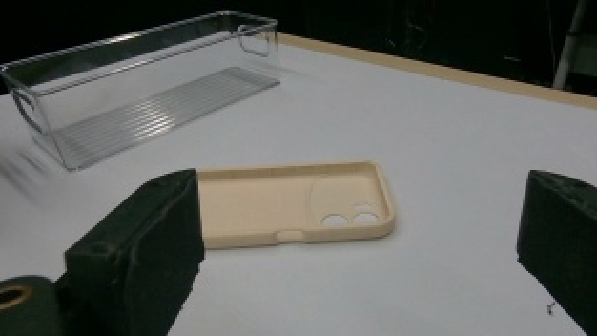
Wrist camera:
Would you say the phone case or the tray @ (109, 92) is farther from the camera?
The tray
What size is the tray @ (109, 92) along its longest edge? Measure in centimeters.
25.7 cm
